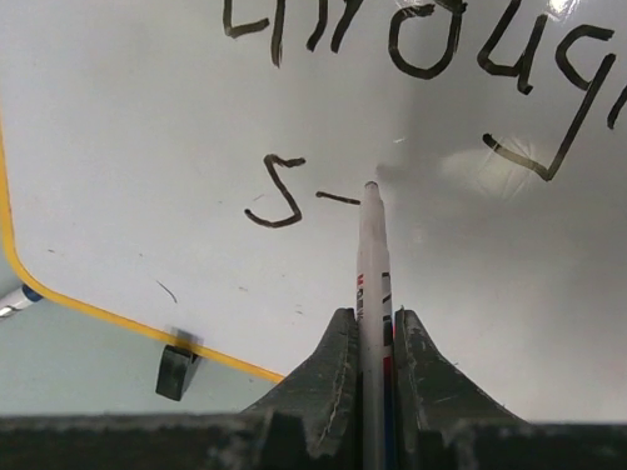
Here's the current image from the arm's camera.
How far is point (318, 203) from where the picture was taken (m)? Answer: Estimated at 0.208m.
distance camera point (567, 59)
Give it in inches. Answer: Its depth is about 6.1in.
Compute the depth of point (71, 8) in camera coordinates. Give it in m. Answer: About 0.195m from the camera.
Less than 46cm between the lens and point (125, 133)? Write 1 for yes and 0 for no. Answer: 1
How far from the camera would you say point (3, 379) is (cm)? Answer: Roughly 29.0cm from the viewpoint.
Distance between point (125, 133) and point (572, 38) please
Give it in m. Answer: Around 0.161m, point to point.
